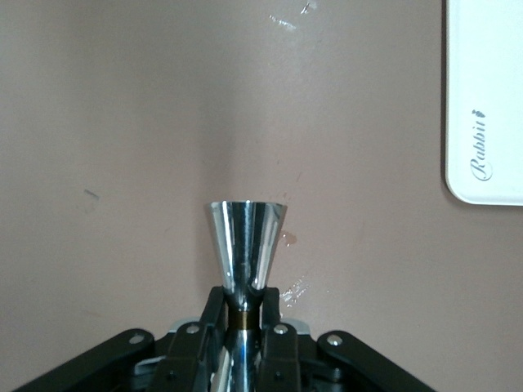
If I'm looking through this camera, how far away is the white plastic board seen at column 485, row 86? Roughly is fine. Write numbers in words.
three hundred eighty-five millimetres
